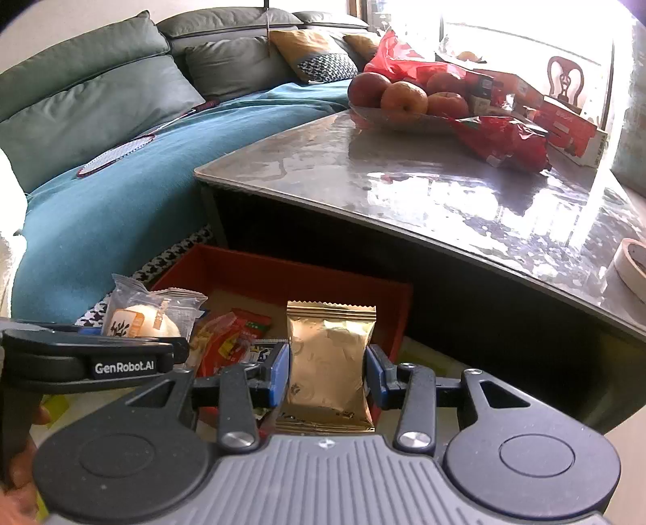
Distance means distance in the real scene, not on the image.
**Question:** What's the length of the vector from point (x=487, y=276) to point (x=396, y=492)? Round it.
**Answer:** 21 cm

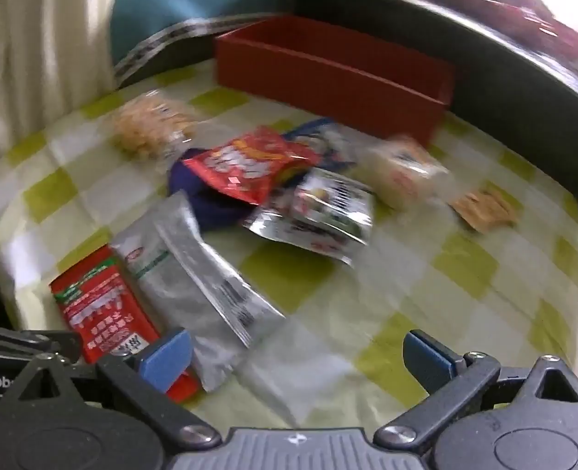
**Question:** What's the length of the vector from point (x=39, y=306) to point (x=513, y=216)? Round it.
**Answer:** 44 cm

